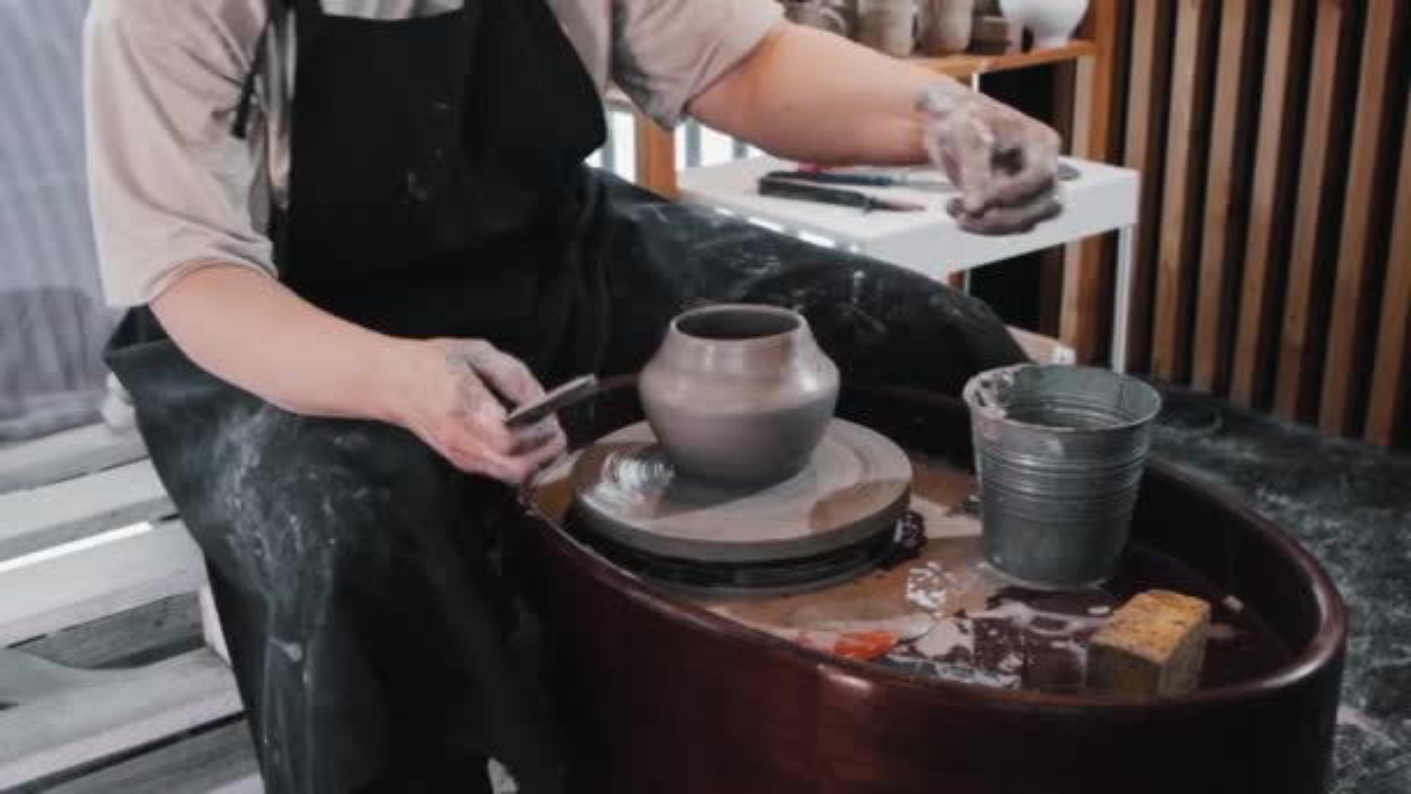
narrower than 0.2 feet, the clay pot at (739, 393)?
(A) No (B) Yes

A

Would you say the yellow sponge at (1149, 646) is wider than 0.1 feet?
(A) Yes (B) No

A

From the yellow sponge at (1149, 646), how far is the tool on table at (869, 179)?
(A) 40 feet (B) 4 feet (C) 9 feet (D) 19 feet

B

